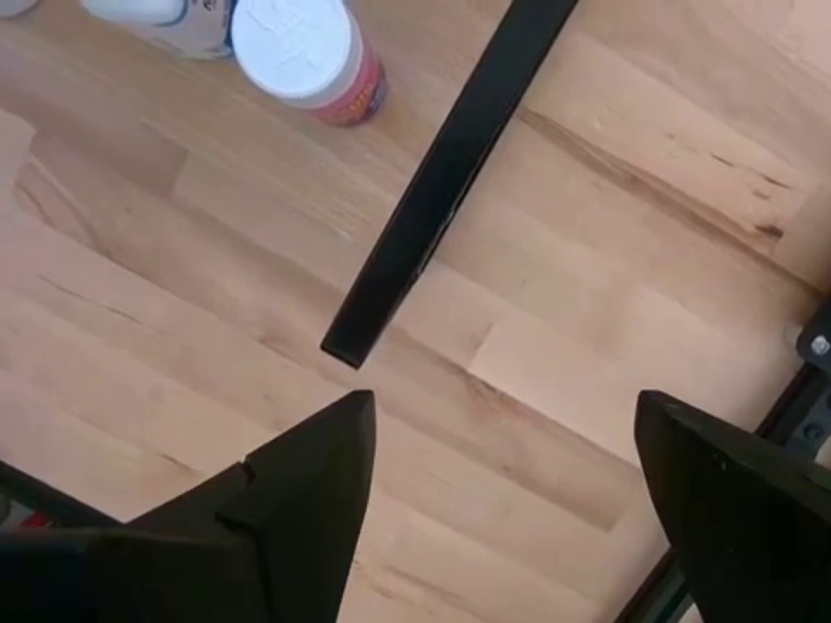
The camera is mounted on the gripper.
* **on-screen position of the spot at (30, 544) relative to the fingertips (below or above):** Below.
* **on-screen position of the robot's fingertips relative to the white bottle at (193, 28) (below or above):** Below.
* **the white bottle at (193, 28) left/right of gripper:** Left.
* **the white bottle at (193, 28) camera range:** 211 millimetres.
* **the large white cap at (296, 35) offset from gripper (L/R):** Left by 63 millimetres.
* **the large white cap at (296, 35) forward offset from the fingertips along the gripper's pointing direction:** 100 millimetres.
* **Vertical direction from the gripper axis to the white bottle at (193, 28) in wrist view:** Up.
